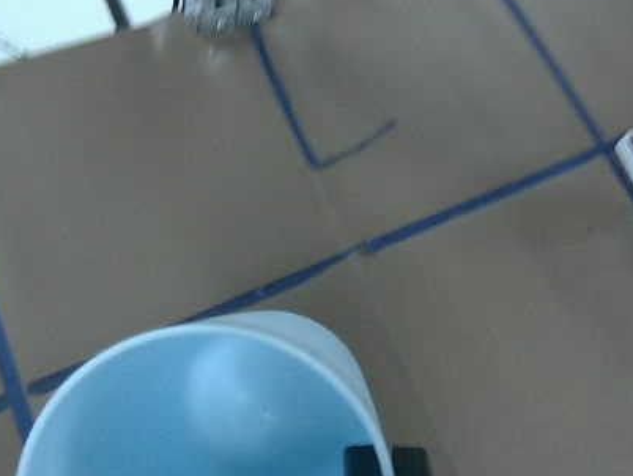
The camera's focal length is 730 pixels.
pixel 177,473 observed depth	20.6 centimeters
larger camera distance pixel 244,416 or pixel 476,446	pixel 476,446
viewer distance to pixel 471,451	49.2 centimeters
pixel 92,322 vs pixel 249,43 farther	pixel 249,43
